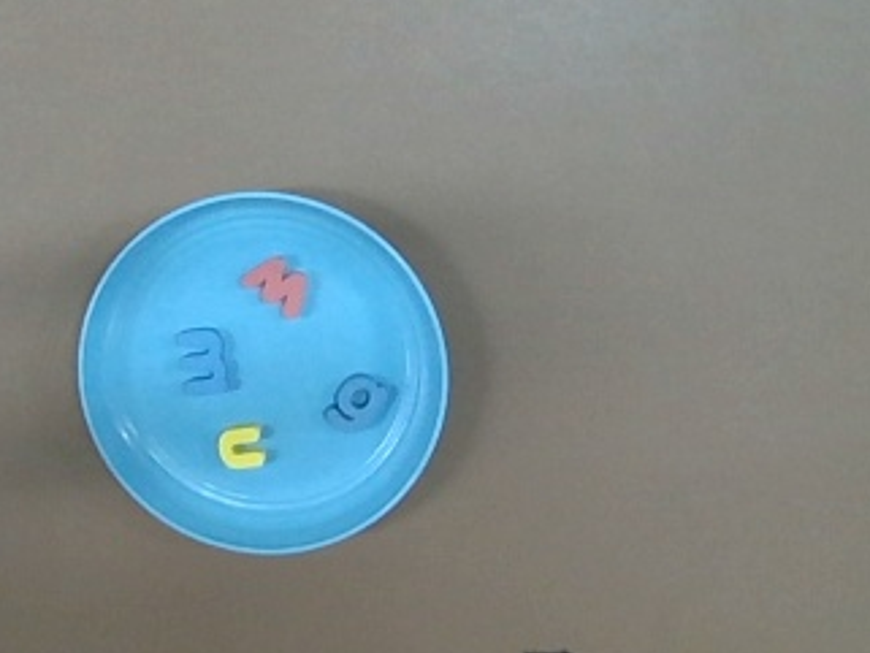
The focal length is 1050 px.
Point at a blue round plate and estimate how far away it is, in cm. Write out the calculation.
Pixel: (264, 350)
Endpoints: (79, 373), (448, 373)
Span in the image = 448 - 79 = 369 px
Physical span ≈ 19.8 cm
Depth = focal length · physical span / span in the image = 1050 · 19.8 / 369 = 56.3 cm
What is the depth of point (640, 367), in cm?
55.1
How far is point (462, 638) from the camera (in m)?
0.592
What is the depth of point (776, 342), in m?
0.539
